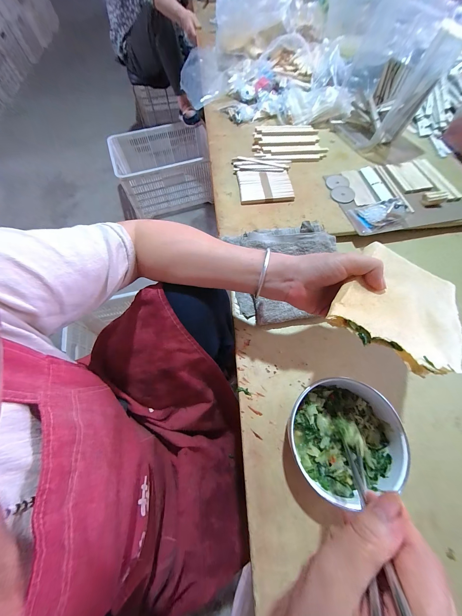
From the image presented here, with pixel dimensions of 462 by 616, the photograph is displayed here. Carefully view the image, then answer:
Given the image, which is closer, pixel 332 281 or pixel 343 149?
pixel 332 281

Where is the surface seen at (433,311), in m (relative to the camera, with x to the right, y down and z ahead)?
(0.234, 0.004, 0.252)

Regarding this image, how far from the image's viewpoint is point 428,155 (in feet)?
1.907

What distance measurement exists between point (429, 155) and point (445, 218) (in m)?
0.242

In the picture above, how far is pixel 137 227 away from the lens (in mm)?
297

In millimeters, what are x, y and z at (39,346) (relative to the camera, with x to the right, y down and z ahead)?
(-183, 36, 208)

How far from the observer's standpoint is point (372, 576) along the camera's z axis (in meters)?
0.126

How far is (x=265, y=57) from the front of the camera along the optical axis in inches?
29.18

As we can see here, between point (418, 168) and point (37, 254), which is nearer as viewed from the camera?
point (37, 254)

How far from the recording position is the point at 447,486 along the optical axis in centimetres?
29.6

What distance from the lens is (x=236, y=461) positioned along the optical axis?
498 millimetres

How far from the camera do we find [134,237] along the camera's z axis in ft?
0.966

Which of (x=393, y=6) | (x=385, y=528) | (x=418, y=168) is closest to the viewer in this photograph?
(x=385, y=528)

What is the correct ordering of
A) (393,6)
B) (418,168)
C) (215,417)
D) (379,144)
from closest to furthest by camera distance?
1. (215,417)
2. (418,168)
3. (379,144)
4. (393,6)

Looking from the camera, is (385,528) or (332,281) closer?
(385,528)

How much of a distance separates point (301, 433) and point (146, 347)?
0.853ft

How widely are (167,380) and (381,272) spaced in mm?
335

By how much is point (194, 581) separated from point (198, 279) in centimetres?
52.4

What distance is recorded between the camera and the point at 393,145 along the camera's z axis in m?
0.604

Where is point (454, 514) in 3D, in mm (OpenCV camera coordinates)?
(290, 268, 283)

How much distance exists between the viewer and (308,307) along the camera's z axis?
0.298 meters

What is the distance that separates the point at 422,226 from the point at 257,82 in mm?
674

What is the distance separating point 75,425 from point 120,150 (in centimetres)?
181.8
